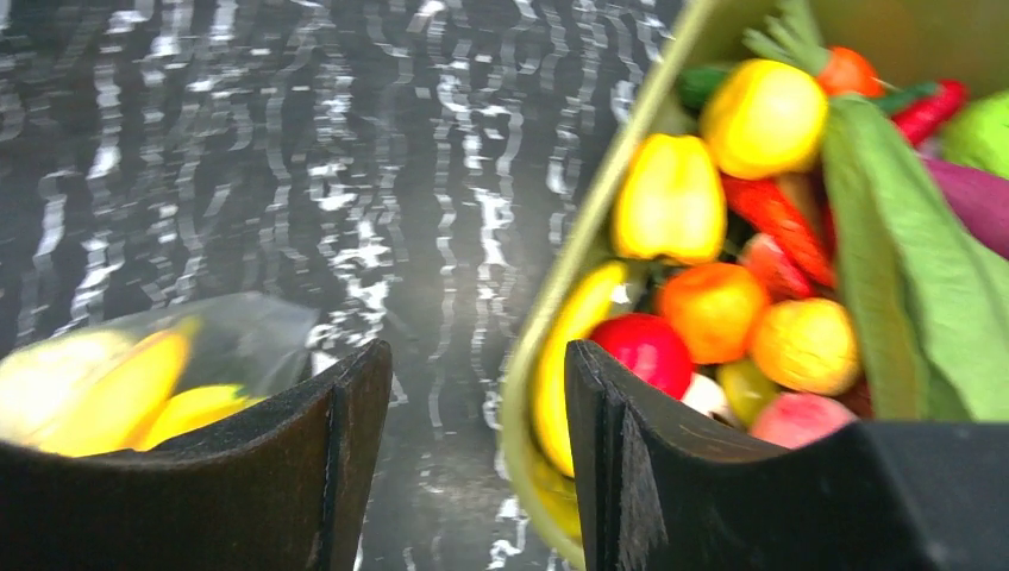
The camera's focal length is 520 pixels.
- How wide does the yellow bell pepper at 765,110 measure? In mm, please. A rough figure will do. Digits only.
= 70
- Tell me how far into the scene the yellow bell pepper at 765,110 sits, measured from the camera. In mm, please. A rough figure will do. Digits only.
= 301
